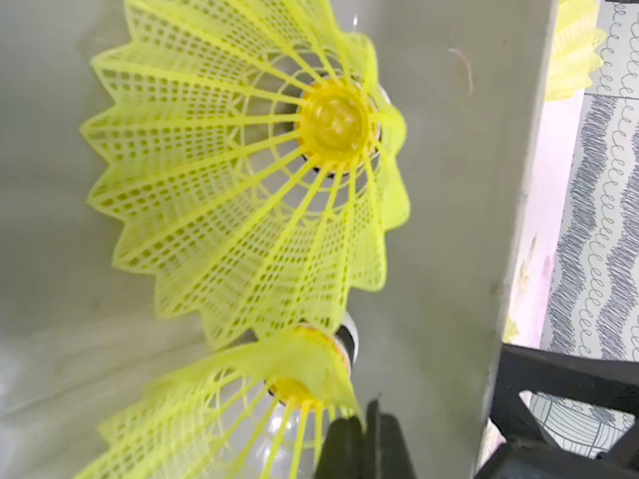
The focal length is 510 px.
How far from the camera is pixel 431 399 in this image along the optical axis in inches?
6.21

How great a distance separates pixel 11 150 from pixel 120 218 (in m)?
0.024

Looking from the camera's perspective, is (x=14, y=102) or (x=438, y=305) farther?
(x=438, y=305)

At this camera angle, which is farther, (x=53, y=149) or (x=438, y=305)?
(x=438, y=305)

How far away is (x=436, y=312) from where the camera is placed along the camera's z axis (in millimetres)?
154

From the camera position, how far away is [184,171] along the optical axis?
0.109m

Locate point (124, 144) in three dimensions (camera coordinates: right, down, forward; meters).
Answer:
(-0.038, -0.018, 0.102)

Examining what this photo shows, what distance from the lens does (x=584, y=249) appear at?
1.960 feet

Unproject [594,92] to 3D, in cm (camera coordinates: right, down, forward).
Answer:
(32.8, -16.4, 57.0)

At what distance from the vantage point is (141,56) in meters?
0.098

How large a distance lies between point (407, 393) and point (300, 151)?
81 mm

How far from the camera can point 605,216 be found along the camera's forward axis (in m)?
0.580

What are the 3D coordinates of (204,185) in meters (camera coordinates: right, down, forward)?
(-0.024, -0.012, 0.114)

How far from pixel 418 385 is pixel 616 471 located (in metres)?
0.054

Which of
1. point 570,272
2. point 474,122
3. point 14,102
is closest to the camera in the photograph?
point 14,102

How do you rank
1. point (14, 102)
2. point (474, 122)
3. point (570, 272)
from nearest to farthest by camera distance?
point (14, 102) < point (474, 122) < point (570, 272)

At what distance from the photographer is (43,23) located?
8.6 centimetres

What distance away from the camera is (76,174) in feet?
0.324

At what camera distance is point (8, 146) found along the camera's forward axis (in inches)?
3.48

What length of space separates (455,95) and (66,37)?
0.099m

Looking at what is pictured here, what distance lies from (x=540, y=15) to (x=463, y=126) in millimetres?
35

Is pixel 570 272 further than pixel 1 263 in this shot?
Yes
